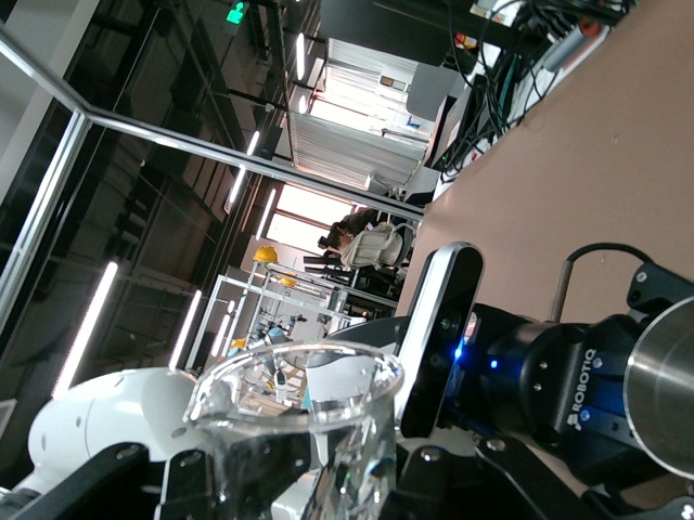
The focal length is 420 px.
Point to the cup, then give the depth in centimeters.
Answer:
(298, 416), 10.8 centimeters

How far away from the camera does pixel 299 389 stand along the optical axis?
14.2cm

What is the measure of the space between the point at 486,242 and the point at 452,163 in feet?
1.456

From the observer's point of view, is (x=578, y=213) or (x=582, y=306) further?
(x=578, y=213)

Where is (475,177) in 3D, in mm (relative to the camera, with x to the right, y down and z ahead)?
(276, -185, 917)

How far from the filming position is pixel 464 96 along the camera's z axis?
43.29 inches

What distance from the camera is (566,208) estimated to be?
1.627 ft

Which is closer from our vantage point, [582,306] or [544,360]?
[544,360]

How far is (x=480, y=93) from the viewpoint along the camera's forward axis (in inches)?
39.24

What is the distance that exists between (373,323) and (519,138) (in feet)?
1.967

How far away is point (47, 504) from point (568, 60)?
757mm

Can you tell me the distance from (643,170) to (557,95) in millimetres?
295

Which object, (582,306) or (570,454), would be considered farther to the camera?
(582,306)

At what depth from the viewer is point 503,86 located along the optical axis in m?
0.850

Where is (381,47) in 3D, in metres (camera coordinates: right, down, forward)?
(0.078, -0.529, 1.027)

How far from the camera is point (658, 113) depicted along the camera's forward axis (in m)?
0.387

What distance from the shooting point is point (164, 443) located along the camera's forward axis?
0.357m

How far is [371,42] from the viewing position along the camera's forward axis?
101.9 centimetres
